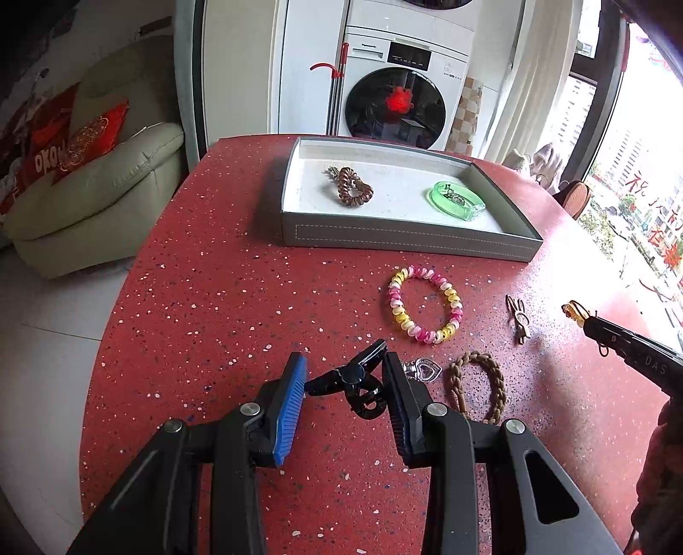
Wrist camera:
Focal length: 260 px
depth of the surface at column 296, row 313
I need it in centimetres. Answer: 18.8 cm
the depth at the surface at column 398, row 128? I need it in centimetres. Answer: 110.2 cm
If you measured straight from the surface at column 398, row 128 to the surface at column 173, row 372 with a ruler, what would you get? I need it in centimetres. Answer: 134.1 cm
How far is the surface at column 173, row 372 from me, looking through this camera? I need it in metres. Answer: 0.146 m
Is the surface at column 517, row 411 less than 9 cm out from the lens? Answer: no
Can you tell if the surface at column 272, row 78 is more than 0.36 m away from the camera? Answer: yes
